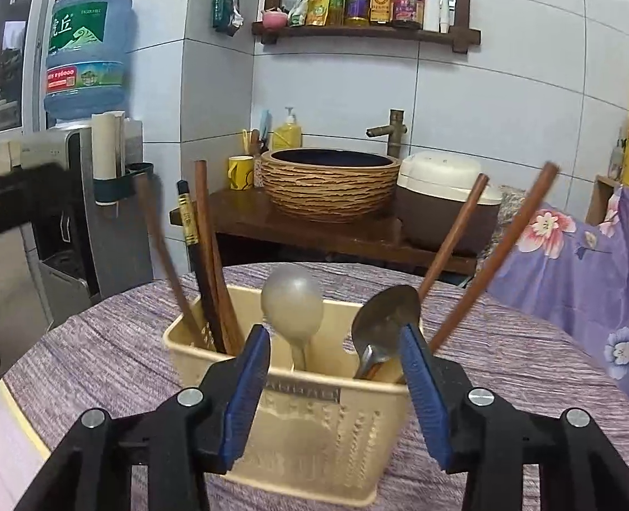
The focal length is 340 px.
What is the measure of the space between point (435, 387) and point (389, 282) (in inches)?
19.07

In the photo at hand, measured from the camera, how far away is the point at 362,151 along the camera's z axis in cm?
113.0

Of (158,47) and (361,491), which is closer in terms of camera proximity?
(361,491)

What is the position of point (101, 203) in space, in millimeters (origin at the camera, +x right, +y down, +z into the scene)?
(-560, -131, 766)

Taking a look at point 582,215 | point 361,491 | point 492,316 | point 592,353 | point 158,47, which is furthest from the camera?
point 582,215

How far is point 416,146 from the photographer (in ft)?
3.504

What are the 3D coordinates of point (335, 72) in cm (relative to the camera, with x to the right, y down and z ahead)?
(6.5, -62.7, 105.3)

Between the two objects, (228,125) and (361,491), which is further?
(228,125)

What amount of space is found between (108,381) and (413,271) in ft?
2.056

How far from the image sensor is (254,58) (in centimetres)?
111.2

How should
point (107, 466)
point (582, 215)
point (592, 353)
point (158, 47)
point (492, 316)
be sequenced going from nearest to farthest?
point (107, 466) < point (492, 316) < point (592, 353) < point (158, 47) < point (582, 215)

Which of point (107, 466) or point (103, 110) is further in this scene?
point (103, 110)

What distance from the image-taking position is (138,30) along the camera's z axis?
2.556 ft

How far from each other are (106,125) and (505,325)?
36.55 inches

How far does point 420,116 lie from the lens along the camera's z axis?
3.365 ft

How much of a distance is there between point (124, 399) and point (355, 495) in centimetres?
25.2

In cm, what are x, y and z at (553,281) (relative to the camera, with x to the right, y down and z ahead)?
(49.7, 5.9, 58.8)

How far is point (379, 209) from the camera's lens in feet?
2.787

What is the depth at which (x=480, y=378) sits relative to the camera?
34.9 cm

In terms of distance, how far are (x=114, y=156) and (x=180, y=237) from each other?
13.46 inches

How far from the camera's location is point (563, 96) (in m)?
0.825

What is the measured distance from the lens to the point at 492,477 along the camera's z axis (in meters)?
0.050

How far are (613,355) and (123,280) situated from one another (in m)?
1.390
